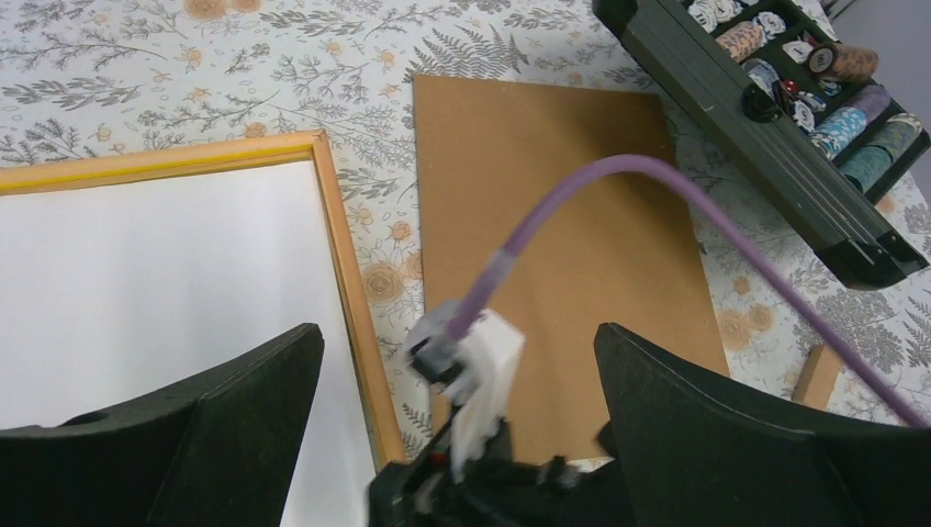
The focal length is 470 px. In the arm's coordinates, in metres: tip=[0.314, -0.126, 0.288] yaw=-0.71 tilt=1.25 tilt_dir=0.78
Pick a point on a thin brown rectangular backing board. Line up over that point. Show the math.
Thin brown rectangular backing board: at (609, 264)
Where the gripper would land: (433, 360)
Offset right in the image ≈ 0.213 m
Offset up in the image ≈ 0.145 m
Image right, in the arm's axes = (cos(yaw), sin(yaw)) = (cos(-0.71), sin(-0.71)) = (0.758, -0.652)
Image up, in the arm's axes = (-sin(yaw), cos(yaw)) = (0.652, 0.758)
Move = offset right * image right + offset up * image up = 0.213 * (0.758, -0.652) + 0.145 * (0.652, 0.758) = (0.256, -0.029) m
Target = tip + move = (0.314, -0.126) + (0.256, -0.029) = (0.570, -0.155) m
Length of the move = sqrt(0.256^2 + (-0.029)^2) = 0.258 m
Lined up to begin with (within 0.02 m)? 0.258 >= 0.02, so no
